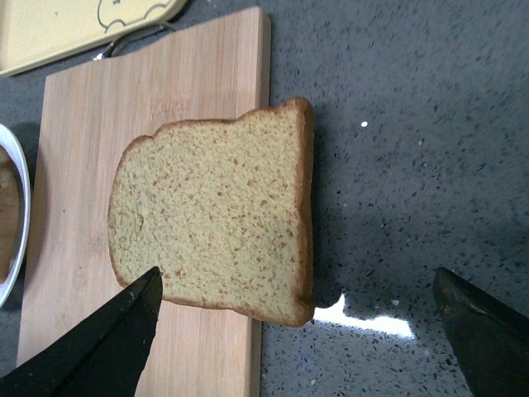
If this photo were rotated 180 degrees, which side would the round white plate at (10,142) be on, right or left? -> right
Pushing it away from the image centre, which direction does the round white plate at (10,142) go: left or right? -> left
